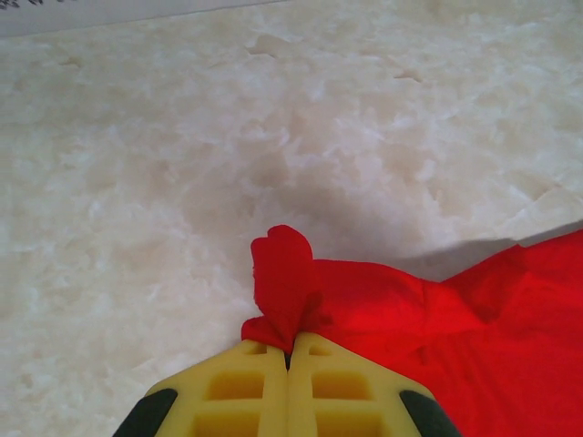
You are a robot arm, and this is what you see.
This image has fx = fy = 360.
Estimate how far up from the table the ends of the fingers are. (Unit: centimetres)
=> Roughly 23.8 cm.
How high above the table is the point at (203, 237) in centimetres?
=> Roughly 0.0 cm.
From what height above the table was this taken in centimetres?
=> Roughly 33.7 cm.
